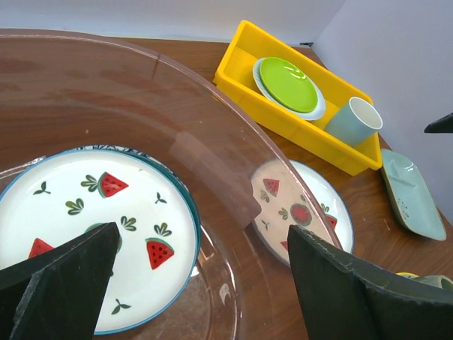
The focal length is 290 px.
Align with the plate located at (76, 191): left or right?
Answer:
Left
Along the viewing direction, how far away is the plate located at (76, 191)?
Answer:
0.33 metres
